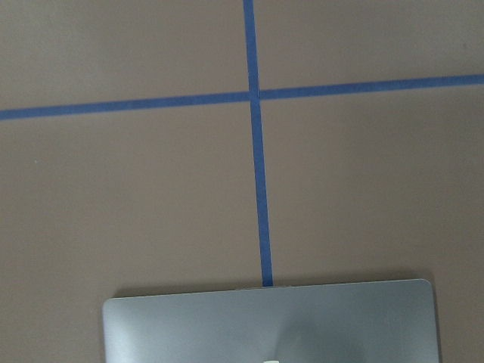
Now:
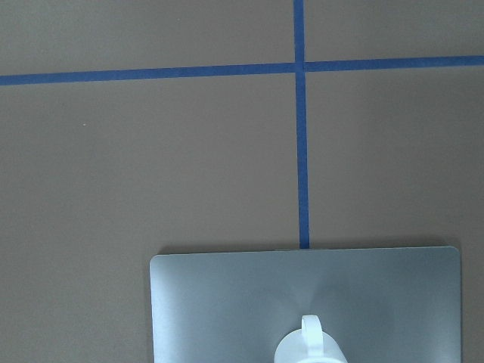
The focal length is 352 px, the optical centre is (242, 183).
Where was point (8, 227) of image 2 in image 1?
out of view
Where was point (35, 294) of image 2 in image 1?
out of view
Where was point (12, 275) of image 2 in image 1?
out of view
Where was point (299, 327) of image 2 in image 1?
out of view
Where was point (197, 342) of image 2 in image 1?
out of view
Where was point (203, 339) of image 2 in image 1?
out of view
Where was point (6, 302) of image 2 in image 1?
out of view
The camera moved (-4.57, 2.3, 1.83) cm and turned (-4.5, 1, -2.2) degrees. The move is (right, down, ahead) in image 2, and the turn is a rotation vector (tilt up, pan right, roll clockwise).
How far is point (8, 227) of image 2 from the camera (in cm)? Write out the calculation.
In image 1: out of view, so can't triangulate
Depth by eye ≈ 36.5 cm
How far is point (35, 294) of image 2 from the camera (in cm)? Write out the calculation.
In image 1: out of view, so can't triangulate
Depth by eye ≈ 36.6 cm
